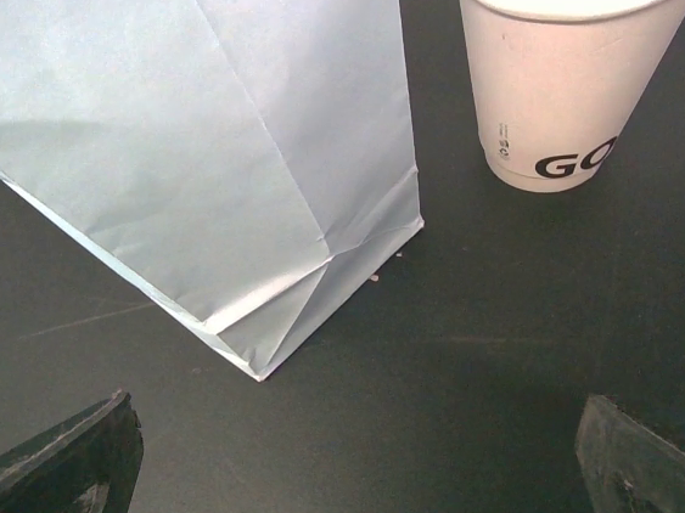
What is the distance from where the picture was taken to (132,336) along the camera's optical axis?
10.07 inches

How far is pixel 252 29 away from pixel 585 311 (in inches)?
6.94

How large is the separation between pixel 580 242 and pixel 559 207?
22mm

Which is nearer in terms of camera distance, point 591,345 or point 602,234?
point 591,345

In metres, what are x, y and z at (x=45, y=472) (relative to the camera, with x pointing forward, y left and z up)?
(0.068, 0.043, -0.031)

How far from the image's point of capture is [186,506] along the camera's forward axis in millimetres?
205

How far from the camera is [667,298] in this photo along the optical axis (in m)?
0.200

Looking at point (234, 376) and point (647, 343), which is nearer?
point (647, 343)

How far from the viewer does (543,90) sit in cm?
17.7

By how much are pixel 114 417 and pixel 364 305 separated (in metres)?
0.155

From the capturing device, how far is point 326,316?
229 millimetres

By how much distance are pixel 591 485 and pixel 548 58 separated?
136 millimetres

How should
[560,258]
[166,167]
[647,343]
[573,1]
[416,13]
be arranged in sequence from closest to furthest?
1. [166,167]
2. [573,1]
3. [647,343]
4. [560,258]
5. [416,13]

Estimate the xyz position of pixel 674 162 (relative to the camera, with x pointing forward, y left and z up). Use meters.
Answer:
(0.230, -0.163, 0.046)

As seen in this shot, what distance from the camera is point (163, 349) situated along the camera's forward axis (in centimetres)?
24.7

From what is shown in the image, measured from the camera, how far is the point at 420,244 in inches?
9.52

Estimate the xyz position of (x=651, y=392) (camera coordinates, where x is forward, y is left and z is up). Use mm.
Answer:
(185, -122, -53)

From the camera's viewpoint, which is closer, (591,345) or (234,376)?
(591,345)

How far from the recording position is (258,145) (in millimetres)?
133

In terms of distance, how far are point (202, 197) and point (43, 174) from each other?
0.040 metres

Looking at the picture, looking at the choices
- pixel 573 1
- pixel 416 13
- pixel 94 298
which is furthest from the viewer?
pixel 416 13

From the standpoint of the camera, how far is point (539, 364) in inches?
7.88

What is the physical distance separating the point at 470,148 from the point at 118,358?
8.71 inches
